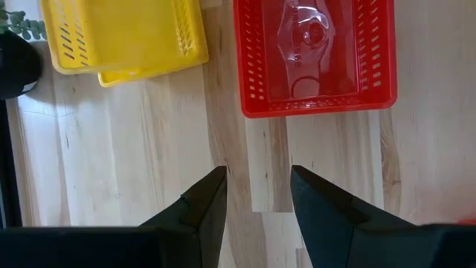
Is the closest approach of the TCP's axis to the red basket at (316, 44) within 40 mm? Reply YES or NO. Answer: NO.
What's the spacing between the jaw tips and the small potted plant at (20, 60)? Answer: 14 in.
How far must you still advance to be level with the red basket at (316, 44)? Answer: 6 in.
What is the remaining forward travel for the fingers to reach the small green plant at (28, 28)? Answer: 9 in.
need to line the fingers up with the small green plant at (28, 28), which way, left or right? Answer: Left.
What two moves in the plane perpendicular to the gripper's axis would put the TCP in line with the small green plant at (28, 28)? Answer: Left by 11 in, then up by 3 in.
